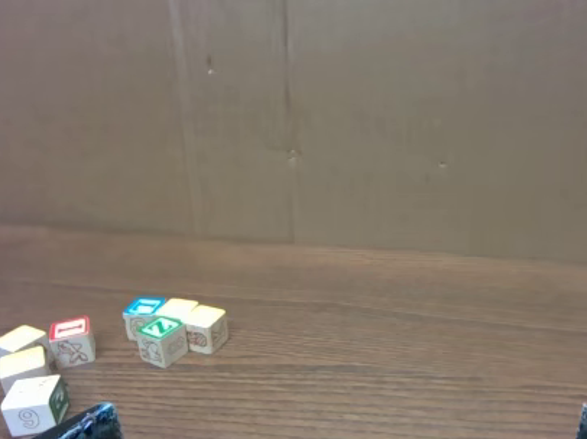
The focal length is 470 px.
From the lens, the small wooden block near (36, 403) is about 0.324 metres away.
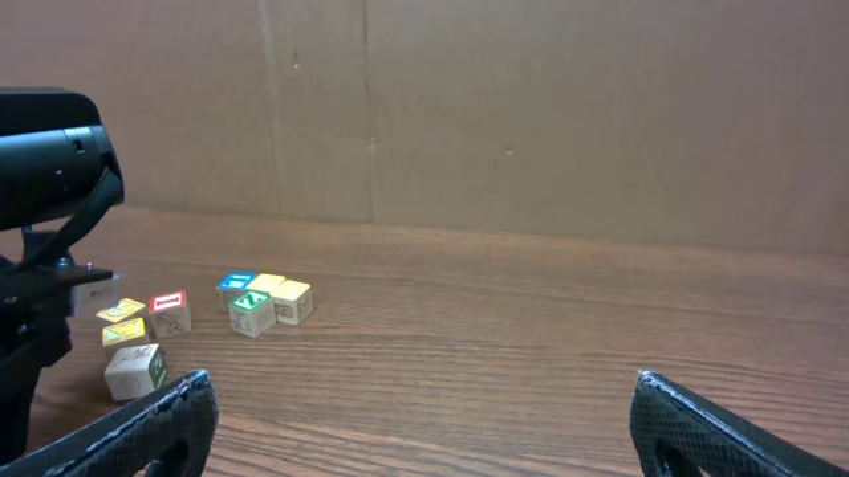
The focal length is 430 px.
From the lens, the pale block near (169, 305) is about 0.398 metres away.
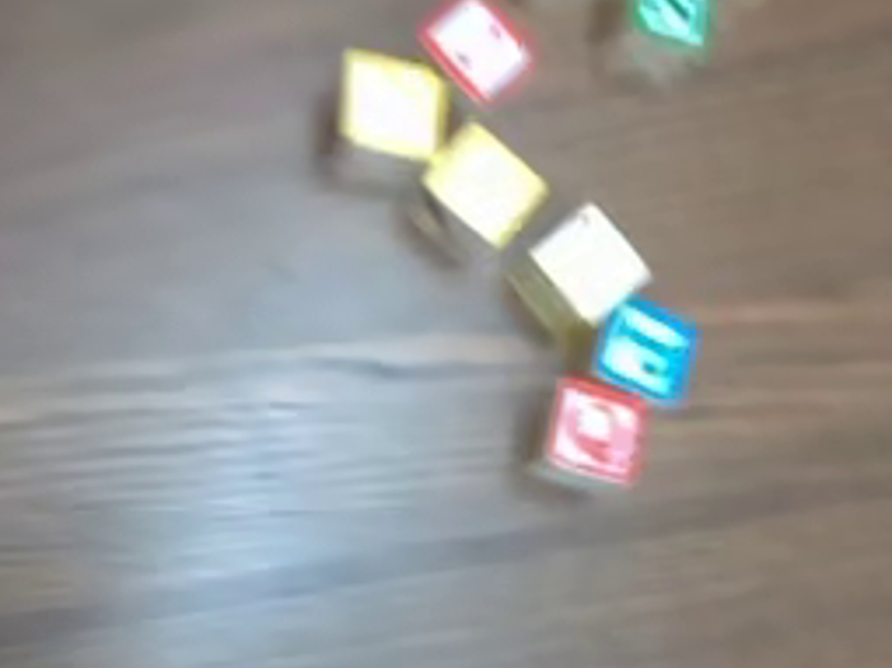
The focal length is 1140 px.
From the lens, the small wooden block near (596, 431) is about 0.383 metres away.
